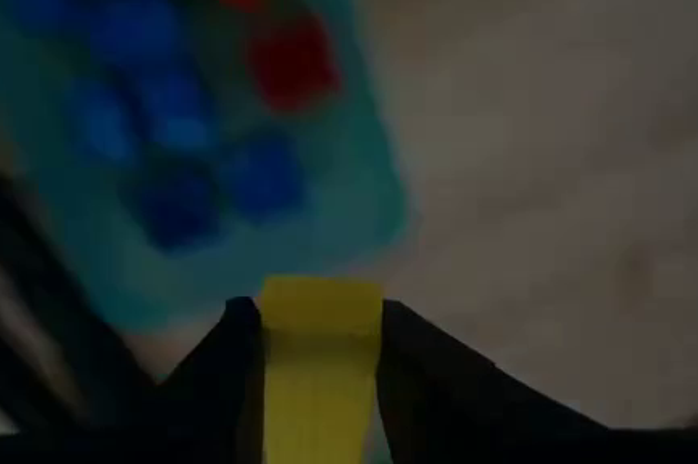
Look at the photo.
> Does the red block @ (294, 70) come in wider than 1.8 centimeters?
Yes.
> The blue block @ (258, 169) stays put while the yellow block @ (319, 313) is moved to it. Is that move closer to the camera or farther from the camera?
Farther.
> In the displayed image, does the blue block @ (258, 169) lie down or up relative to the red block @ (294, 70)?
Down.
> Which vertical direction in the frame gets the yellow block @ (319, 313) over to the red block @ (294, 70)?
Up.
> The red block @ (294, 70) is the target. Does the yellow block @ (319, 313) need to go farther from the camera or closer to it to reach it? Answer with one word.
Farther.
